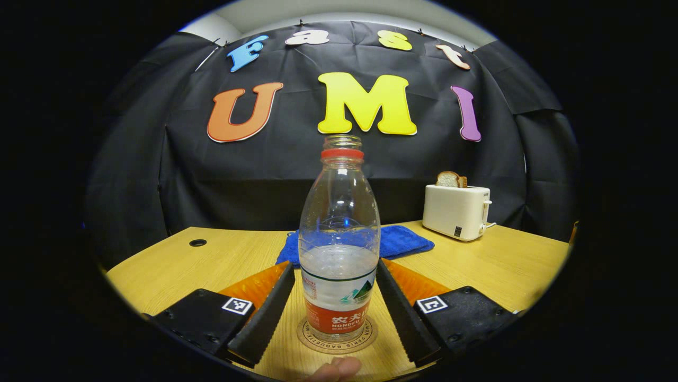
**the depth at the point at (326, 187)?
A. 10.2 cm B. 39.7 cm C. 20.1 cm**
A

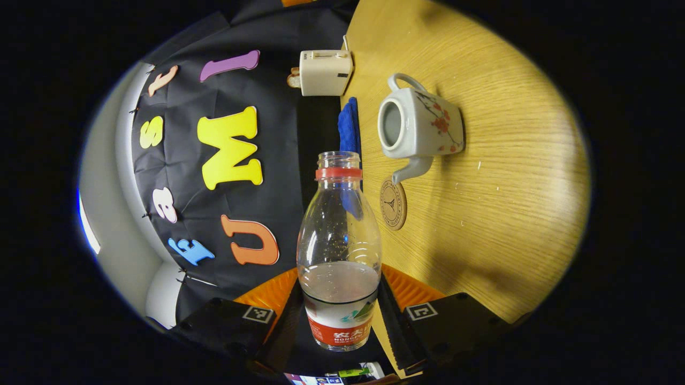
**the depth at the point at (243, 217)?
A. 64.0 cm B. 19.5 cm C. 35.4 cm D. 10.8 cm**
A

